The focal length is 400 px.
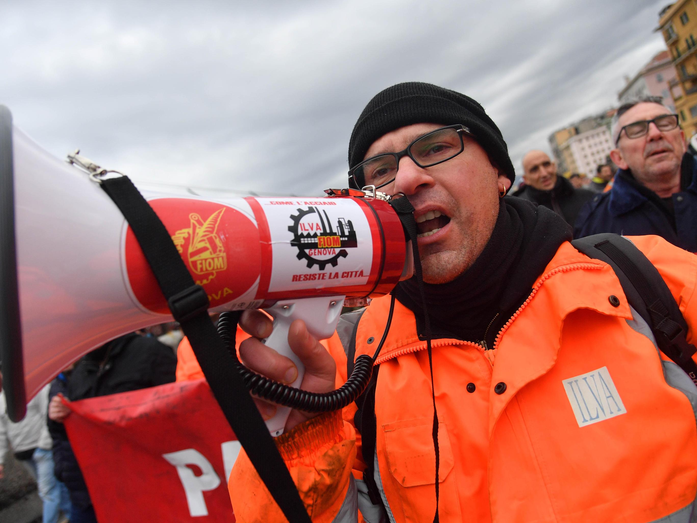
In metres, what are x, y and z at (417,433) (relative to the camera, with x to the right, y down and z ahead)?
(0.24, 0.61, 1.41)

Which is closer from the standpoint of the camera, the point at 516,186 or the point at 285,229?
the point at 285,229

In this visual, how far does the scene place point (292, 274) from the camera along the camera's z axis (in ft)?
3.69

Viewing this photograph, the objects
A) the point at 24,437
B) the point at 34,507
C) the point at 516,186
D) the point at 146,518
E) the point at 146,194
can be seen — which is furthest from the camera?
the point at 516,186

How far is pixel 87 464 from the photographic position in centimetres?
255

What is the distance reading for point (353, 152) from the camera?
1962mm

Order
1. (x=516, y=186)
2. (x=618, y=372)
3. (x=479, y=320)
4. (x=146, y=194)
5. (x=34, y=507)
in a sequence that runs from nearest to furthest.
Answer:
(x=146, y=194) < (x=618, y=372) < (x=479, y=320) < (x=34, y=507) < (x=516, y=186)

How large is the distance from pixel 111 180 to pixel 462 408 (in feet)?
4.26

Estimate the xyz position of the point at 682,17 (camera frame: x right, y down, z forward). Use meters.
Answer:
(32.28, -23.61, 39.44)

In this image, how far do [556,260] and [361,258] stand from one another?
80 centimetres

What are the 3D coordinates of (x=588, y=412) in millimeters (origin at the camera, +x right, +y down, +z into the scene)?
(756, 477, 1275)

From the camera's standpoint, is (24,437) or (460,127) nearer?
(460,127)

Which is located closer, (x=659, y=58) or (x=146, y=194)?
(x=146, y=194)

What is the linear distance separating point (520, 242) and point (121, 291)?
148 centimetres

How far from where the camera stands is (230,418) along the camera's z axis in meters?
0.91

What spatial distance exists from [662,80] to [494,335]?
87939 millimetres

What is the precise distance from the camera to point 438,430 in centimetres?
140

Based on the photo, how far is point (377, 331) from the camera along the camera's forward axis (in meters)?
1.69

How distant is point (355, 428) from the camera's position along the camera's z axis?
1693 millimetres

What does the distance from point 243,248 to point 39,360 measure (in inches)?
19.5

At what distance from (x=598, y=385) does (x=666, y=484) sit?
0.98 ft

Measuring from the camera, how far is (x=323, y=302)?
1290mm

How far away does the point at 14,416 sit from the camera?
799 mm
